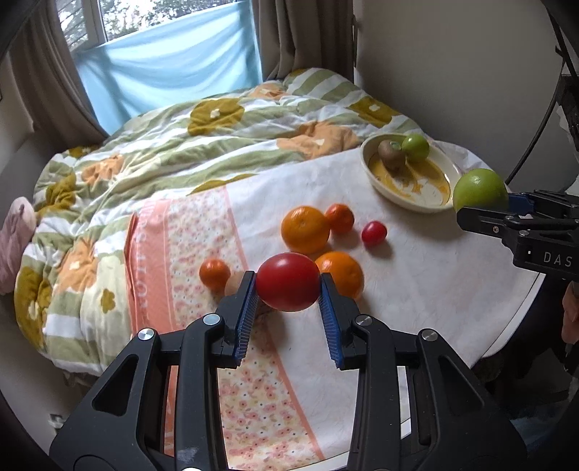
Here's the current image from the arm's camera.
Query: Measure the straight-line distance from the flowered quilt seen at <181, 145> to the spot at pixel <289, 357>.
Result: About 827 mm
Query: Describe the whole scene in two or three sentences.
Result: A table with a pale cloth stands beside a bed in a room with a curtained window. Red, orange and brown round produce sits on the cloth, and a white plate holds a few more pieces. Black grippers reach in from the bottom and the right, holding a red round item and a green one.
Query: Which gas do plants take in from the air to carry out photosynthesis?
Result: Carbon dioxide
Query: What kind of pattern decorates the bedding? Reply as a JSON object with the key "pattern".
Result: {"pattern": "floral"}
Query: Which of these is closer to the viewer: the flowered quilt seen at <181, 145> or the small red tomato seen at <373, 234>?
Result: The small red tomato
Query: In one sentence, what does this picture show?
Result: Black robotic grippers are handling round fruits or vegetables over a cloth-covered table next to a bed.
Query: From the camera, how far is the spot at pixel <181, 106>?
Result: About 870 mm
